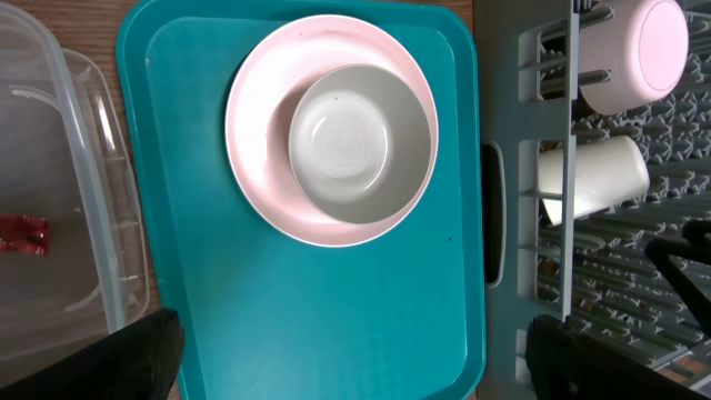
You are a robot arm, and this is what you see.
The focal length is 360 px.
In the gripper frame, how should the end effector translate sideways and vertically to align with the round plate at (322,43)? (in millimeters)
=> Left 28 mm, up 58 mm
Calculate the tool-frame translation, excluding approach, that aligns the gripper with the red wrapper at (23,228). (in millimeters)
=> Left 203 mm, down 39 mm
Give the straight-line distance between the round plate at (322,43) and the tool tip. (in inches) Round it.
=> 10 in
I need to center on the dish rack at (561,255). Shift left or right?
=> Right
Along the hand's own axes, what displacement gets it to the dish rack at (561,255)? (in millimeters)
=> Right 180 mm, down 109 mm, forward 192 mm
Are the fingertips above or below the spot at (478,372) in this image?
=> Above
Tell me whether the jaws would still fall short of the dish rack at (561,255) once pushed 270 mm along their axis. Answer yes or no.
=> No
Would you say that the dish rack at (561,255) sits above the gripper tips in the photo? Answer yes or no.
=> Yes
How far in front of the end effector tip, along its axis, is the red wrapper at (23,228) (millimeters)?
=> 118 mm
